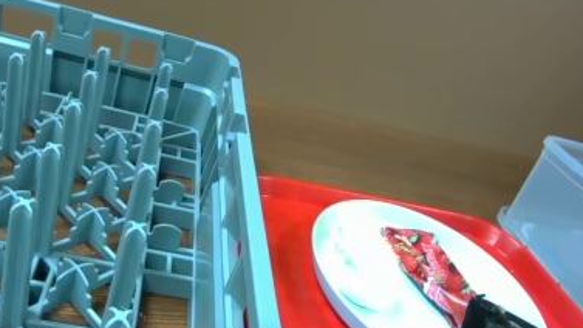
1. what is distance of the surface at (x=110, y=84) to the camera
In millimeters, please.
approx. 455 mm
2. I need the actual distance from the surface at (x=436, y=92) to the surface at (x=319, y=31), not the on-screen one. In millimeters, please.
approx. 195 mm
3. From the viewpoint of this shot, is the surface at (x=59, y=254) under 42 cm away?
yes
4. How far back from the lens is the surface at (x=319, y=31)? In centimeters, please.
approx. 62 cm
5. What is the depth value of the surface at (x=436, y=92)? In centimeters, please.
approx. 71 cm
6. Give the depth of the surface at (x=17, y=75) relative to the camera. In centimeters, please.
approx. 36 cm
